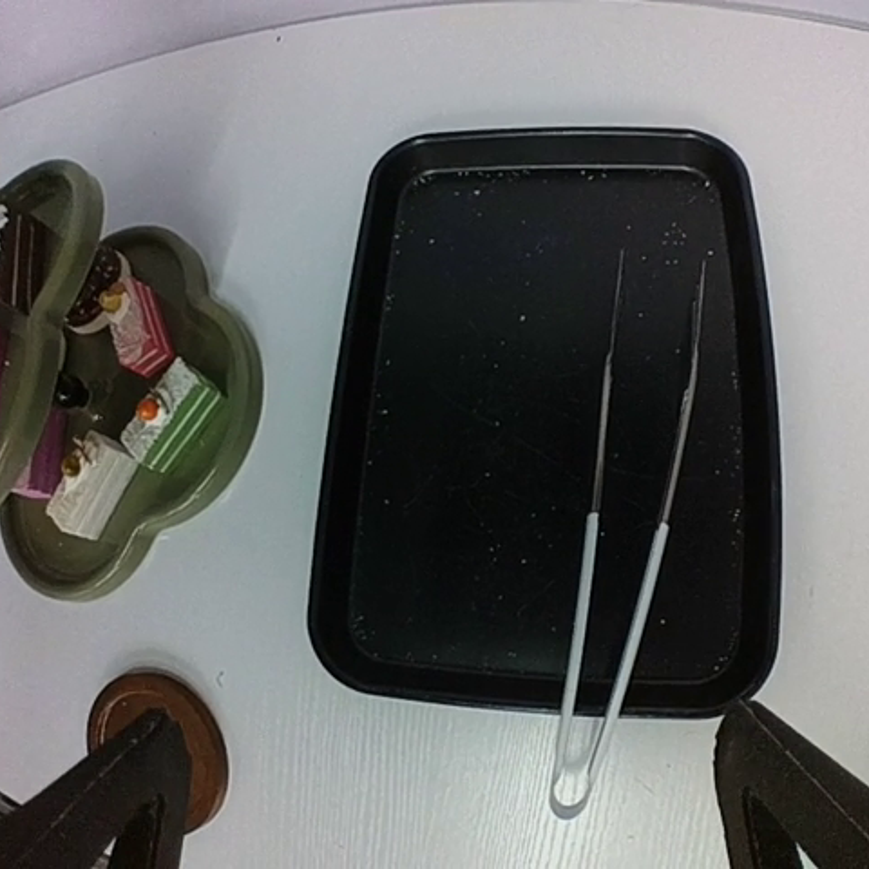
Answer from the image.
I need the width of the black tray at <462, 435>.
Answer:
240 millimetres
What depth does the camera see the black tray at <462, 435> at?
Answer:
348 millimetres
